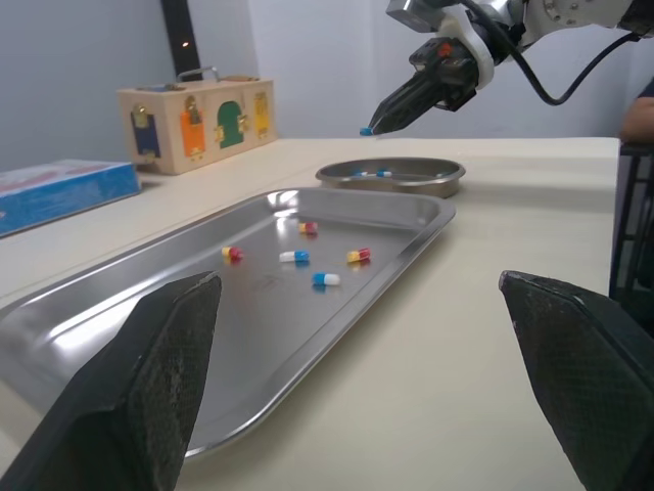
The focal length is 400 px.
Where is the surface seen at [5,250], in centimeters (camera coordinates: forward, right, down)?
(42.9, -34.9, 0.3)

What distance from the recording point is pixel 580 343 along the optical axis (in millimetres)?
71

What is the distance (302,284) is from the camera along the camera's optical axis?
0.925 feet

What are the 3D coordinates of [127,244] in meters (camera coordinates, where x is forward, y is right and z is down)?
(0.402, -0.203, -0.002)

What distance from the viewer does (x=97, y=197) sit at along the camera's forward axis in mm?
547

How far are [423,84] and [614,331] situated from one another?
1.103 feet

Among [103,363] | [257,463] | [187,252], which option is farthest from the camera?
[187,252]

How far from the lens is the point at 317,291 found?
272mm

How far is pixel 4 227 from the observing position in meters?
0.467

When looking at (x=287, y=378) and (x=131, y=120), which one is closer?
(x=287, y=378)

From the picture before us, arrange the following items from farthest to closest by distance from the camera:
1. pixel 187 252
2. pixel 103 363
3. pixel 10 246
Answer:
pixel 10 246
pixel 187 252
pixel 103 363

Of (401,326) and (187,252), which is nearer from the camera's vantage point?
(401,326)

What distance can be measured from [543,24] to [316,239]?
0.900 ft

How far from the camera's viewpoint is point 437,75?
1.159 feet

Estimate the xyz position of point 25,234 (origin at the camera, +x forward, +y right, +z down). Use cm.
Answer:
(47.2, -36.1, -1.5)

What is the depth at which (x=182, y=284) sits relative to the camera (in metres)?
0.085

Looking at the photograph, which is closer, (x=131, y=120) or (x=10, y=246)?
(x=10, y=246)

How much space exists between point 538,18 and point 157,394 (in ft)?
1.372

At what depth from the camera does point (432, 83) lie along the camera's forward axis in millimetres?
357

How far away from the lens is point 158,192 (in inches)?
23.17

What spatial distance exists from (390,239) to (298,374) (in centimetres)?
19.0

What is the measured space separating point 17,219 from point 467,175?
0.541 metres

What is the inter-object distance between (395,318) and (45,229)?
465 mm
